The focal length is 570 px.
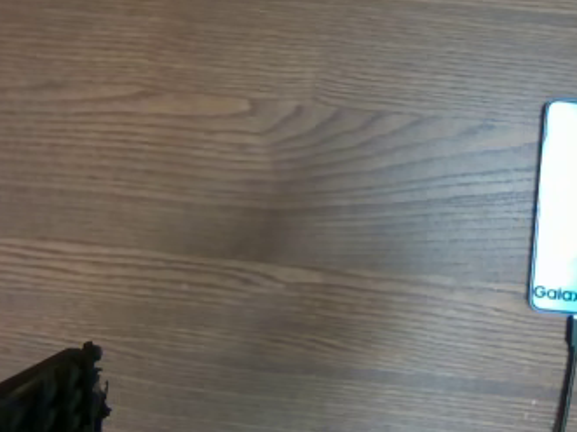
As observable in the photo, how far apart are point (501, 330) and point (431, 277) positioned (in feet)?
0.211

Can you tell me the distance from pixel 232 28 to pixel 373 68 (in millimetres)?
114

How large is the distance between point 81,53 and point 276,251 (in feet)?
0.717

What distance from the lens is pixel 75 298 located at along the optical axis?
459 mm

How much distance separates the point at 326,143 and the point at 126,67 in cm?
16.8

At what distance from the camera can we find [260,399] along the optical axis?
43.5 cm

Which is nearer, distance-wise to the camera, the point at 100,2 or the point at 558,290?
the point at 558,290

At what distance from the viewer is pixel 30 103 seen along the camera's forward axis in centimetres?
46.7

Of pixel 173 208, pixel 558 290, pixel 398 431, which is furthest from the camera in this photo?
pixel 173 208

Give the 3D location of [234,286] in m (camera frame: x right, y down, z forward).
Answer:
(-0.038, 0.052, 0.439)

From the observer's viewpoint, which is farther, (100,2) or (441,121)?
(100,2)

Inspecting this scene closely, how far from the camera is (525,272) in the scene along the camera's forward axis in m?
0.404

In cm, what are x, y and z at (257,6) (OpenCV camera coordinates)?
(-2.4, -16.4, 44.0)

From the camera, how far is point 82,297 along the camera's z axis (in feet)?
1.502

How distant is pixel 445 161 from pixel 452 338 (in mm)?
133

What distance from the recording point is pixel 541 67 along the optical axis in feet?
1.326

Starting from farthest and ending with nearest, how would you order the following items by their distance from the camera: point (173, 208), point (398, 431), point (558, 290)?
1. point (173, 208)
2. point (398, 431)
3. point (558, 290)

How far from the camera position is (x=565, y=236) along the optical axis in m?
0.393

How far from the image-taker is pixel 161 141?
0.450m

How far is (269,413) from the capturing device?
17.08 inches

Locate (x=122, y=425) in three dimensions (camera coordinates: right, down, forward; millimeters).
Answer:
(-120, 155, 451)

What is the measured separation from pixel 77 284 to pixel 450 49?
0.336m

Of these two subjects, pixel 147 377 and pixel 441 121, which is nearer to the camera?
pixel 441 121
